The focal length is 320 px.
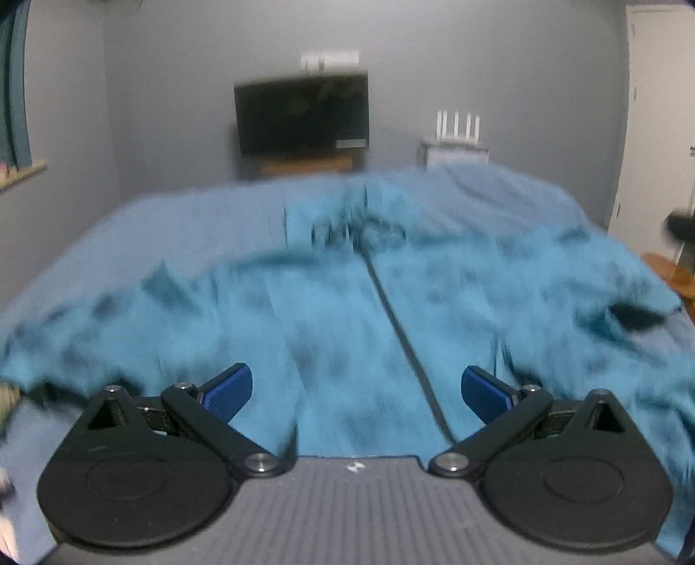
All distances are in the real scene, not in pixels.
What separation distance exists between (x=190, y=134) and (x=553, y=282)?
232.6 cm

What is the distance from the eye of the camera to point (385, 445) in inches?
12.20

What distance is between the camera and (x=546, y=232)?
0.58 meters

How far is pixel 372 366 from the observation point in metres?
0.41

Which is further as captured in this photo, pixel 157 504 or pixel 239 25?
pixel 239 25

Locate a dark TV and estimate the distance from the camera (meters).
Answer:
(302, 113), 1.733 meters

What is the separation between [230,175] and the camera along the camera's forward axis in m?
2.05

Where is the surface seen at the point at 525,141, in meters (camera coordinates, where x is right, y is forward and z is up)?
(1.209, 1.979, 1.101)

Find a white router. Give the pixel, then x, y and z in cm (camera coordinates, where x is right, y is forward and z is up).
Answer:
[458,139], at (65.2, 193.5, 101.3)

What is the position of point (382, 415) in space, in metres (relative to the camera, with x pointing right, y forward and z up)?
(0.025, 0.344, -0.137)

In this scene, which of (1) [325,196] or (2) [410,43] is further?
(2) [410,43]

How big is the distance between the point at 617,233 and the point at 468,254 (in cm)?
264.6

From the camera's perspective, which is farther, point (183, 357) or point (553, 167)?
point (553, 167)

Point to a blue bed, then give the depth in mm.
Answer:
(174,217), 831 mm

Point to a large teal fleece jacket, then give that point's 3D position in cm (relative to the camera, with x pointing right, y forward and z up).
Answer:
(330, 322), at (-4.3, 48.0, -4.5)

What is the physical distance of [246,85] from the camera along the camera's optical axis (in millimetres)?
1596

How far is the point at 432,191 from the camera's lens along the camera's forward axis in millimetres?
954

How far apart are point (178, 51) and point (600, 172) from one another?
3423mm

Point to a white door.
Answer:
(656,122)

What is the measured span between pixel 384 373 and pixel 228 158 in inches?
83.07

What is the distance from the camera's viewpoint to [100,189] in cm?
177.4

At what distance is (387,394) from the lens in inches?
14.57
